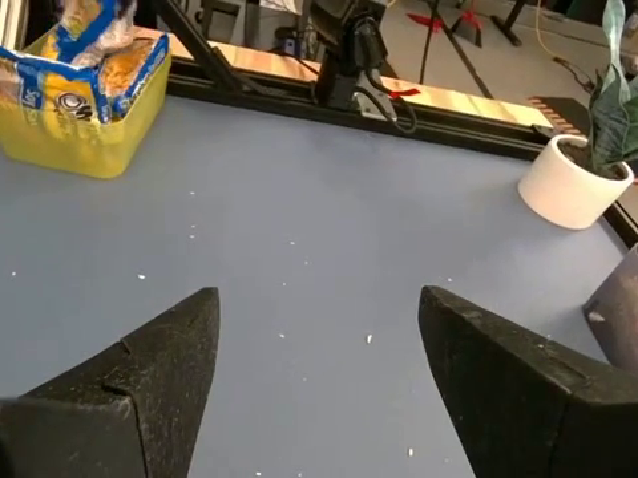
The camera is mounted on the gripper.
### What distance is the yellow plastic bin at (x=67, y=126) from the camera at? Give it in centimetres. Round it. Write numbers in words.
thirty-four centimetres

### Check whether point (x=560, y=336) lies at a greater depth than point (x=399, y=405). Yes or no?
yes

### Relative to point (x=291, y=121), how far back does point (x=495, y=24) sit? Give it in centimetres. Round it. Write numbers in words.
three hundred forty-nine centimetres

